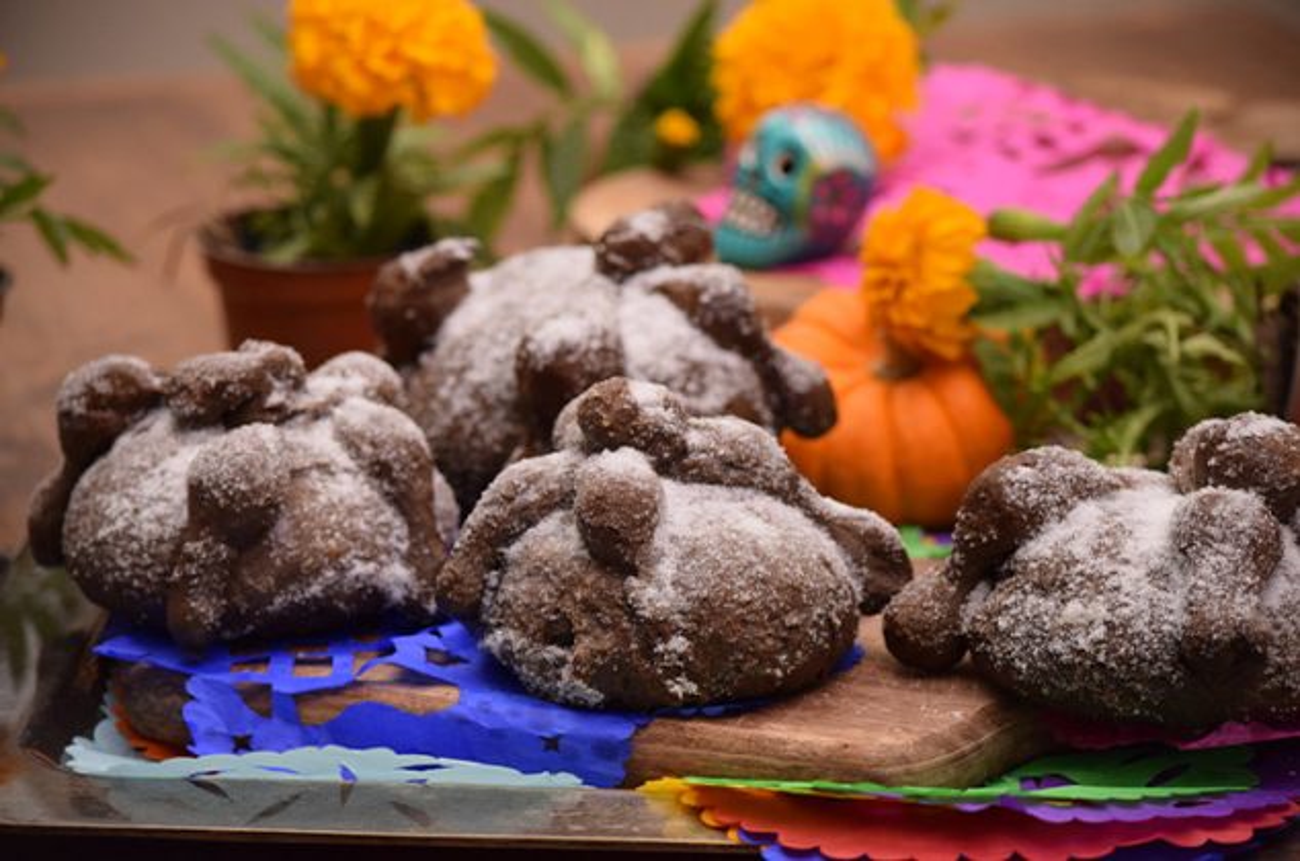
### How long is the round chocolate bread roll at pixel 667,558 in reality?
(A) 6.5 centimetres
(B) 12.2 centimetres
(B) 12.2 centimetres

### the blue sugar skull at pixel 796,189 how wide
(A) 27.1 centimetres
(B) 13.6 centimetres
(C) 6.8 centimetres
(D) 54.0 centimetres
(C) 6.8 centimetres

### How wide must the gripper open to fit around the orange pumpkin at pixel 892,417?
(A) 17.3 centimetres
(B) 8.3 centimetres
(B) 8.3 centimetres

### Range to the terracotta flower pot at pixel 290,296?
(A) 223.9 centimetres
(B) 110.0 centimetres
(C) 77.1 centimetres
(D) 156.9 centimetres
(B) 110.0 centimetres

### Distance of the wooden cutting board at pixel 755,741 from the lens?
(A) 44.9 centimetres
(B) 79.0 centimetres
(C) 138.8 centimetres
(B) 79.0 centimetres

